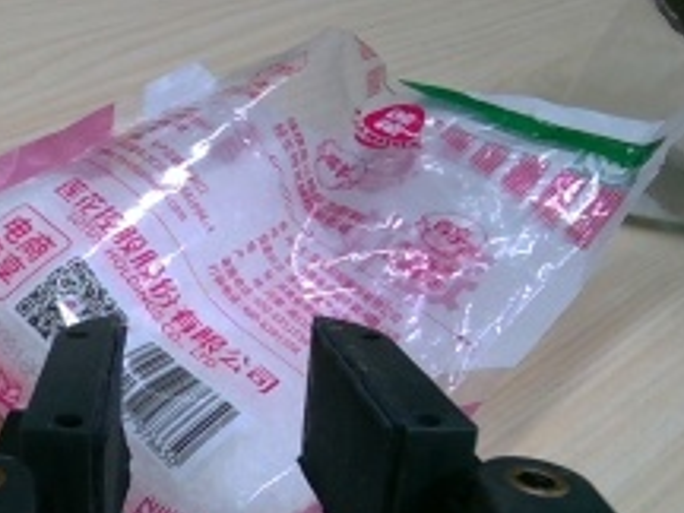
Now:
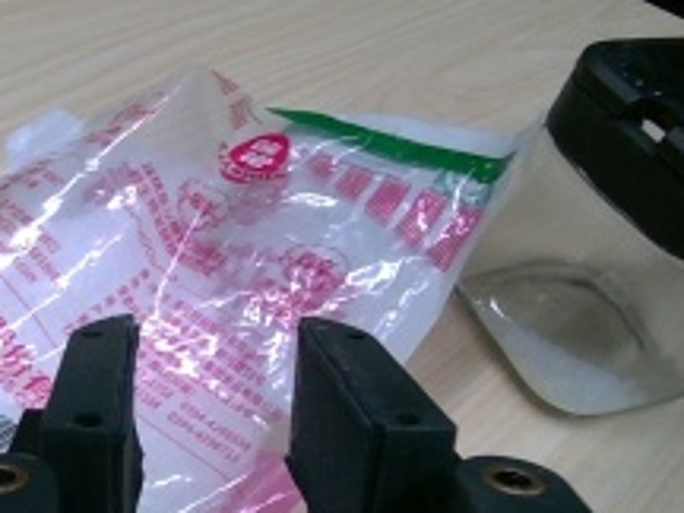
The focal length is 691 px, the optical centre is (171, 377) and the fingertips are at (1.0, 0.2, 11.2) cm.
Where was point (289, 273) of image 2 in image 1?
[426, 238]
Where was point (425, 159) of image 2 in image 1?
[564, 141]
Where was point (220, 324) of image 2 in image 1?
[356, 280]
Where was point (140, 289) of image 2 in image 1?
[278, 240]
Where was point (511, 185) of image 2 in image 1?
[656, 171]
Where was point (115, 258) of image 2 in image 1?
[257, 206]
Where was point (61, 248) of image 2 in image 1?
[209, 191]
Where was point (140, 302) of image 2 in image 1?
[278, 252]
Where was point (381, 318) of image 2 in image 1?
[517, 289]
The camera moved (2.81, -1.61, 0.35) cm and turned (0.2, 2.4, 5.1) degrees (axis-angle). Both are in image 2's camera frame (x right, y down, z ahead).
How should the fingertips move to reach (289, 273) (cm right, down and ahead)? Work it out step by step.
In image 1: (426, 238)
Lens distortion: small
Corrected for the turn = (426, 238) rotated by (-0.2, -2.4, -5.1) degrees = (380, 222)
Shift in x = 380 − 289 = 91 px
Pixels from centre = 380 − 171 = 209 px
Depth = (focal length × move right − pixels from centre × move ahead) / shift = (691 × 2.81 − 209 × 0.35) / 91 = (1941.71 − 73.15) / 91 = 1868.56 / 91 = 20.5 cm
Right of the camera = (x − centre x) × depth / focal length = (289 − 171) × 20.5 / 691 = 3.5 cm
Down from the camera = (y − centre y) × depth / focal length = (273 − 377) × 20.5 / 691 = -3.1 cm
Offset = (right, down, depth) − fingertips = (3.5, -3.1, 20.5) − (1.0, 0.2, 11.2) = (2.5, -3.3, 9.3) cm
Between the fingers? no
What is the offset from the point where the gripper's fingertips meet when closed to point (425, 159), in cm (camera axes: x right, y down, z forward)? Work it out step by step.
In image 1: (564, 141)
Lens distortion: small
Corrected for the turn = (564, 141) rotated by (-0.2, -2.4, -5.1) degrees = (504, 117)
Shift in x = 504 − 425 = 79 px
Pixels from centre = 504 − 171 = 333 px
Depth = (focal length × move right − pixels from centre × move ahead) / shift = (691 × 2.81 − 333 × 0.35) / 79 = (1941.71 − 116.55) / 79 = 1825.16 / 79 = 23.1 cm
Right of the camera = (x − centre x) × depth / focal length = (425 − 171) × 23.1 / 691 = 8.5 cm
Down from the camera = (y − centre y) × depth / focal length = (159 − 377) × 23.1 / 691 = -7.3 cm
Offset = (right, down, depth) − fingertips = (8.5, -7.3, 23.1) − (1.0, 0.2, 11.2) = (7.5, -7.5, 11.9) cm
Between the fingers? no
